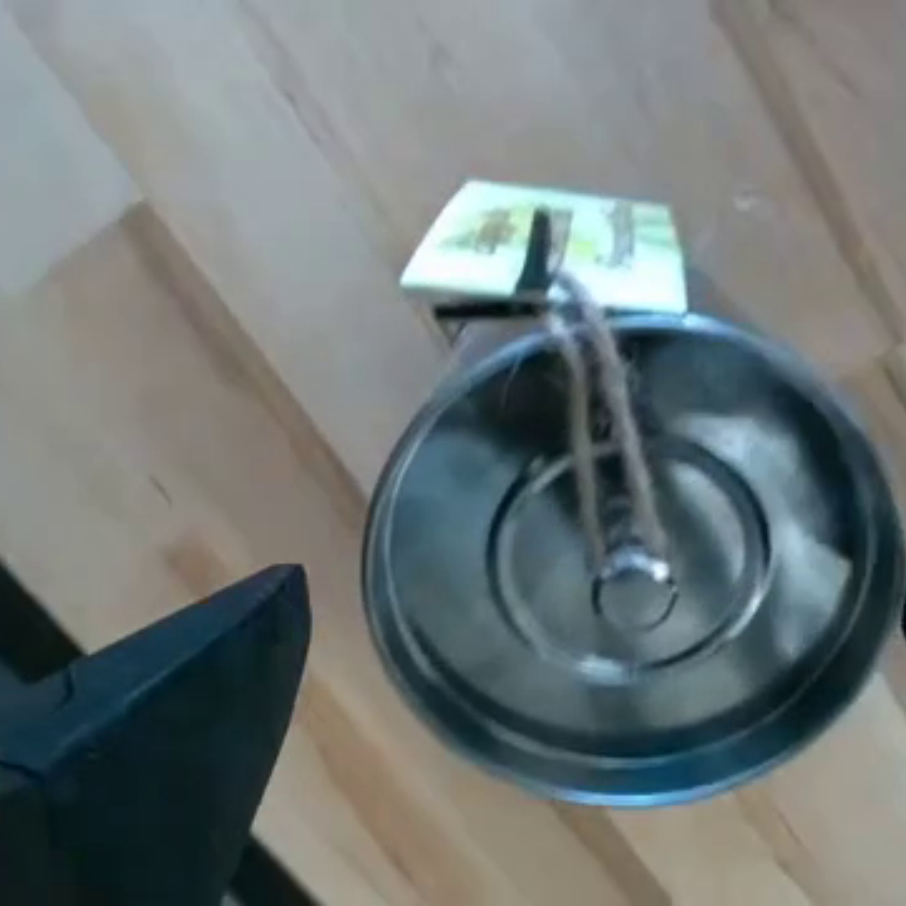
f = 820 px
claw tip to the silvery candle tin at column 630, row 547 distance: 0.6 centimetres
